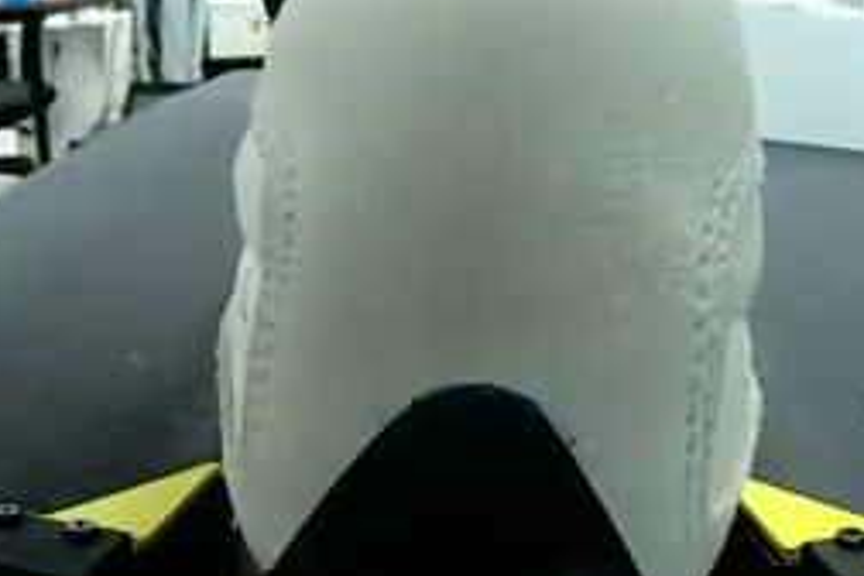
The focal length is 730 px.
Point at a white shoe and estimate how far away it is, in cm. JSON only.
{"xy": [502, 162], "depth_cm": 7.2}
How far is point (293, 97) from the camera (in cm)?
7.7
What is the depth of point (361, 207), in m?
0.074
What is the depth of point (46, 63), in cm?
228.7
